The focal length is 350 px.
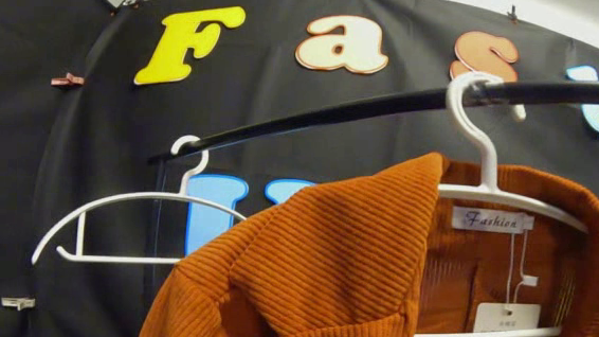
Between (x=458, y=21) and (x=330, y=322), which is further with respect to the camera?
(x=458, y=21)

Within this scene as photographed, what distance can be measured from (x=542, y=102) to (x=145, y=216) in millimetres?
825

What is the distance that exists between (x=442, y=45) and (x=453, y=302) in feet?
2.877

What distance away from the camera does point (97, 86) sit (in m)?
0.936

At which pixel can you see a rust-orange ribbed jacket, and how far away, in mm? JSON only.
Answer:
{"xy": [323, 311], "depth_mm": 149}

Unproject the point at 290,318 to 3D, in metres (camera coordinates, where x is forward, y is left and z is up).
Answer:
(0.148, 0.006, -0.081)

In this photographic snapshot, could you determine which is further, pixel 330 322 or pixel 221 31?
pixel 221 31

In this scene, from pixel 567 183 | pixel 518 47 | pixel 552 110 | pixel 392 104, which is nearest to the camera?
pixel 567 183

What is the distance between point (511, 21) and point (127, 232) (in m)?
1.323

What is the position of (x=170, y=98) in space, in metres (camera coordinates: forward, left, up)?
(0.870, 0.352, 0.231)

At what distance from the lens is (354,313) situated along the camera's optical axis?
0.145 m

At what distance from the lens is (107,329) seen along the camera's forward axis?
70.4 centimetres

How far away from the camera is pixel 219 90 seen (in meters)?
0.854

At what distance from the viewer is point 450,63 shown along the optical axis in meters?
0.816

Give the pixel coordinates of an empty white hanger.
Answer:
[122,220]

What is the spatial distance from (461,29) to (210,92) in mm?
734

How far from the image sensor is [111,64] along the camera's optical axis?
3.152ft

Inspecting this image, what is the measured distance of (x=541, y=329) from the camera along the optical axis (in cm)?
15.6

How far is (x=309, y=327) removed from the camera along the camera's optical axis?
145 mm
